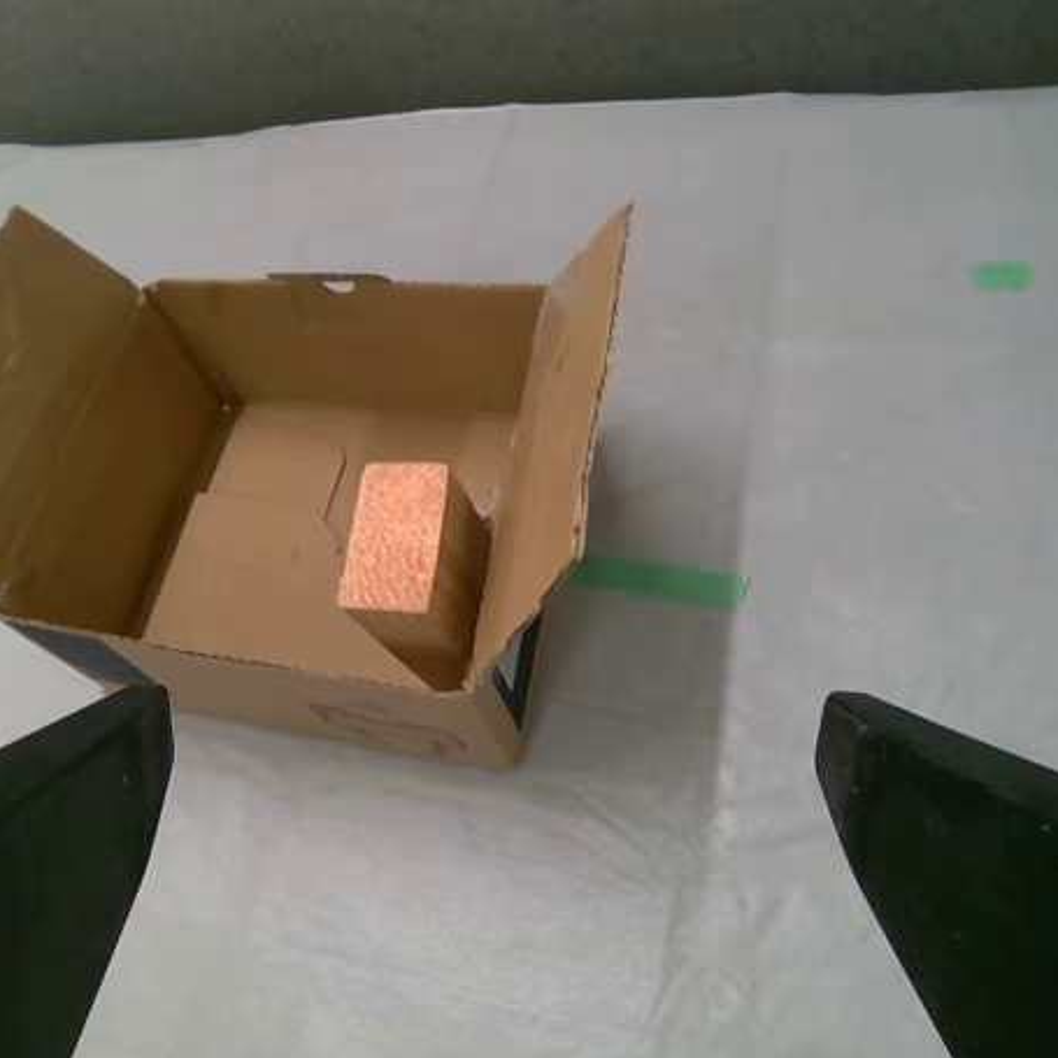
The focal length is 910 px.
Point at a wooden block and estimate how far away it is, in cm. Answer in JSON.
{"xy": [419, 540], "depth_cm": 33.7}
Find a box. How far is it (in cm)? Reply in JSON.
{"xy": [126, 463], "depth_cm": 48.4}
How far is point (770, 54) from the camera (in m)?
0.65
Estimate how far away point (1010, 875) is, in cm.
7.7
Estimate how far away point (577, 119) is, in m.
0.62
